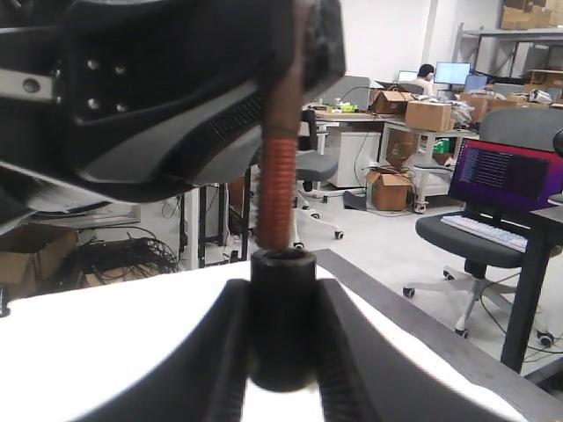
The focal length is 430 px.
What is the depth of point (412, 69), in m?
5.457
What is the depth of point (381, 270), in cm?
247.8
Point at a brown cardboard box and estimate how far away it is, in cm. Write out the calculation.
Location: (388, 101)
Opposite edges: (391, 113), (392, 91)
Apparent span = sqrt((392 - 391)^2 + (113 - 91)^2) = 22 px
Actual span ≈ 18.9 cm
Distance = focal length * actual span / apparent span = 430 * 18.9 / 22 = 369.4 cm
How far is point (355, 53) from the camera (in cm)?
508.1
